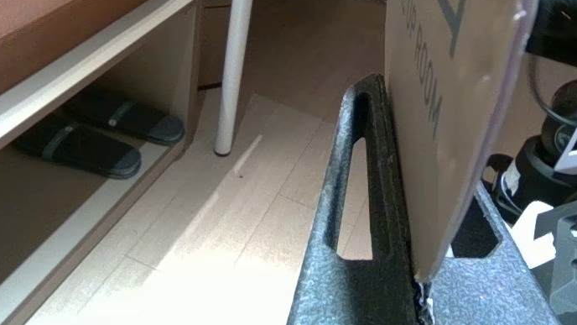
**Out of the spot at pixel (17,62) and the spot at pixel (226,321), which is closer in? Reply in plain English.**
That would be the spot at pixel (17,62).

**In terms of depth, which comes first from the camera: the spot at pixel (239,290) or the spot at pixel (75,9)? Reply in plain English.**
That's the spot at pixel (75,9).

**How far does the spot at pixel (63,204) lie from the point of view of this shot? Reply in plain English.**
1.093 m, roughly.

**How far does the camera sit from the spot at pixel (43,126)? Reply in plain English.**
Roughly 1.172 m from the viewpoint.

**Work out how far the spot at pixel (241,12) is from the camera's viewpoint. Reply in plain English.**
Estimated at 1.072 m.

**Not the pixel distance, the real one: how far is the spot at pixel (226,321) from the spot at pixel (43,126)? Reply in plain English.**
Around 0.552 m.

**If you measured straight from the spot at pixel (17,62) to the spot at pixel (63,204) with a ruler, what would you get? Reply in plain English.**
Around 0.401 m, point to point.

